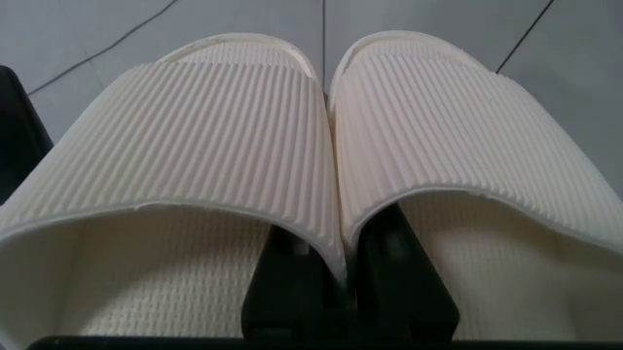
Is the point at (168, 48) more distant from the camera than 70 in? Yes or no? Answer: No.
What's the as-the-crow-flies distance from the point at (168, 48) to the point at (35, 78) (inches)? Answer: 16.3
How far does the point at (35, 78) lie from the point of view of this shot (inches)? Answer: 36.6
